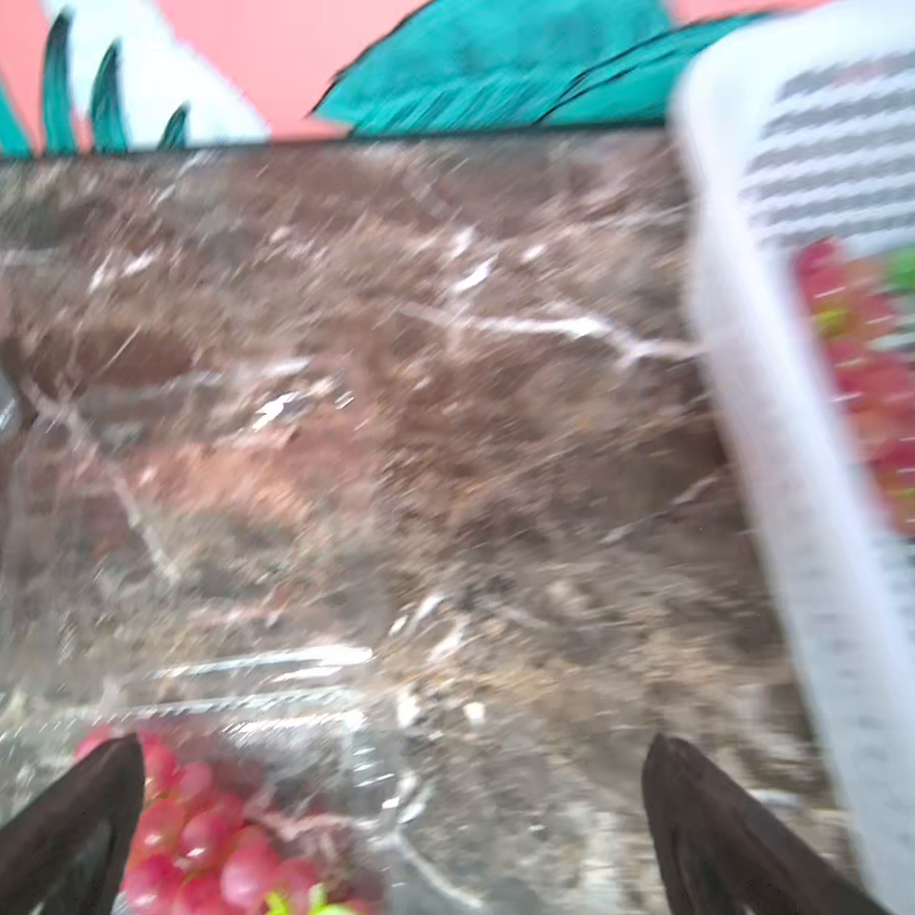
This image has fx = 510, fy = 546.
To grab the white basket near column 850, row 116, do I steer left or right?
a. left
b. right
b.
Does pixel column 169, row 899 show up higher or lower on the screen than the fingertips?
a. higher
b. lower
b.
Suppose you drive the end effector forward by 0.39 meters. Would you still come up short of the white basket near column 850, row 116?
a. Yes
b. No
b.
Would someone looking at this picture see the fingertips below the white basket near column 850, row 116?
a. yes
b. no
a.
